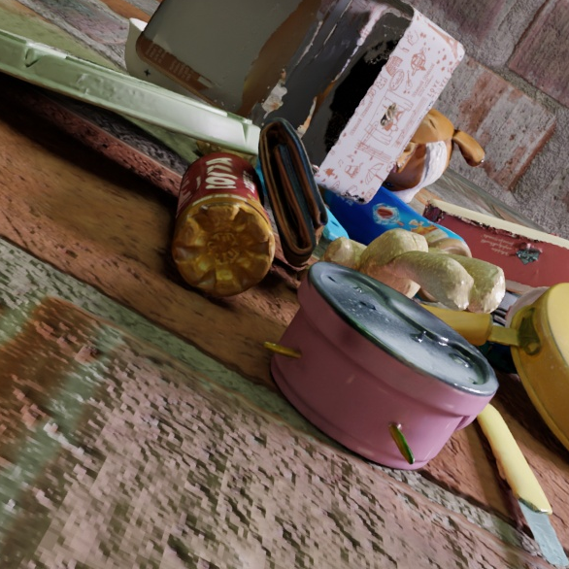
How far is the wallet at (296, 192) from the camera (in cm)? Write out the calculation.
Endpoints: (270, 121), (310, 258)
True span ≈ 9.9 cm
Apparent span = √((310 - 270)² + (258 - 121)²) = 143 px
Focal length ≈ 890 px
Depth = focal length × true span / apparent span = 890 × 9.9 / 143 = 61.6 cm
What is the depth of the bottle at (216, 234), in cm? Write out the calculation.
Endpoints: (222, 152), (222, 297)
True span ≈ 9.4 cm
Apparent span = 297 - 152 = 145 px
Depth = focal length × true span / apparent span = 890 × 9.4 / 145 = 57.7 cm
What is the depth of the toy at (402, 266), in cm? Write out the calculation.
Endpoints: (333, 240), (499, 304)
True span ≈ 11.5 cm
Apparent span = √((499 - 333)² + (304 - 240)²) = 178 px
Depth = focal length × true span / apparent span = 890 × 11.5 / 178 = 57.5 cm
